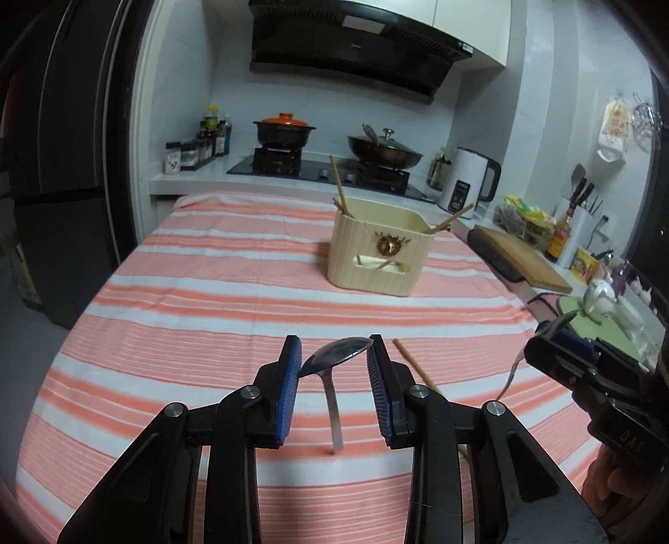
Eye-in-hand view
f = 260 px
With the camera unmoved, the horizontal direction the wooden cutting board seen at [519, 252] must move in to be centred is left.
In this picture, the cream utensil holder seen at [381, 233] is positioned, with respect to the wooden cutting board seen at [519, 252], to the left.
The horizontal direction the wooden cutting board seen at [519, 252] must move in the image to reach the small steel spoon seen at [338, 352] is left.
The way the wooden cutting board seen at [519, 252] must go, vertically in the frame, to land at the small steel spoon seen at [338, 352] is down.
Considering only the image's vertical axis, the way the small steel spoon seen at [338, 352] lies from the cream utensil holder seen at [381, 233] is down.
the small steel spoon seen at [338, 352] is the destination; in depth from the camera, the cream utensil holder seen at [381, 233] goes closer
